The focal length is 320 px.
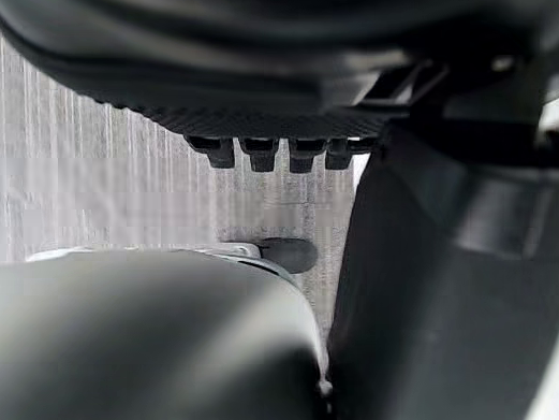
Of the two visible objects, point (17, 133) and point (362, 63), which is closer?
point (362, 63)

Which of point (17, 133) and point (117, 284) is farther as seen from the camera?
point (17, 133)

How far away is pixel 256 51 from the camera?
1.84 inches

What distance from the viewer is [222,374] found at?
0.201 ft

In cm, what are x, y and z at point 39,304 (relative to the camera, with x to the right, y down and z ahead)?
(-5.0, 2.0, 6.6)

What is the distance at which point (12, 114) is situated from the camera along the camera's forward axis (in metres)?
0.67

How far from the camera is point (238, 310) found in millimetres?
74

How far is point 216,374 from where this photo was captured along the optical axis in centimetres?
6.1

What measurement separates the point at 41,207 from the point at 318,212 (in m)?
0.57

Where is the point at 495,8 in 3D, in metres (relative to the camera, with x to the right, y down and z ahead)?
(0.026, -0.025, 0.040)

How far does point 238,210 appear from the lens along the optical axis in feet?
2.07

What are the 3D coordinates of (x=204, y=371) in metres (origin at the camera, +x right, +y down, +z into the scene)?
(-0.014, 0.031, 0.060)

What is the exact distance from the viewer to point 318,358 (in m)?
0.08

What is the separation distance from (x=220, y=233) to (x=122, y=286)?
566mm

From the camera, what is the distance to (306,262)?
0.62 meters

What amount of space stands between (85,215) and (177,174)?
20.7 centimetres

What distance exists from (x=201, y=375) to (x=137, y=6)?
0.199 ft

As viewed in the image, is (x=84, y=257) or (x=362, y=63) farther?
(x=84, y=257)

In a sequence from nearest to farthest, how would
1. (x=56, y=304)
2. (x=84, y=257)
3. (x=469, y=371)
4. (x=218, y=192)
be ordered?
(x=469, y=371) → (x=56, y=304) → (x=84, y=257) → (x=218, y=192)

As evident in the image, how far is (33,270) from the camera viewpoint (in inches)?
3.17

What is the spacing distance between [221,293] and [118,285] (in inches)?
0.90

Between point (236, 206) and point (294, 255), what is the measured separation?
0.15 m

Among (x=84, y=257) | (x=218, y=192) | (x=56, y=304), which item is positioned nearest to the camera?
(x=56, y=304)
